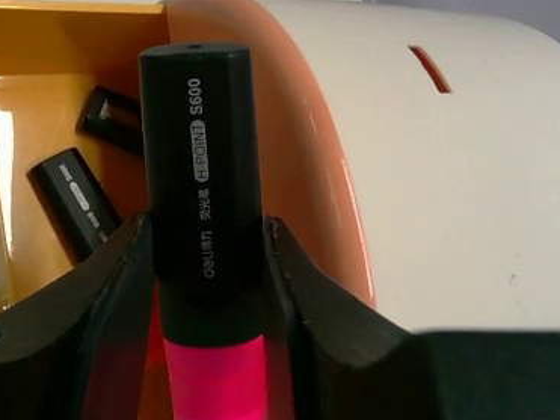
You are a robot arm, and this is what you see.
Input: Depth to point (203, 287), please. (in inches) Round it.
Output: About 5in.
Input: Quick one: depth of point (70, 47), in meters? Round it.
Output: I'd say 0.24m.
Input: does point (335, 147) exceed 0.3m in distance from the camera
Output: No.
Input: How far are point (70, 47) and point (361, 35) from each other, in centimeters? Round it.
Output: Around 12cm, point to point.
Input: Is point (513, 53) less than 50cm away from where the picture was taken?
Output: Yes.
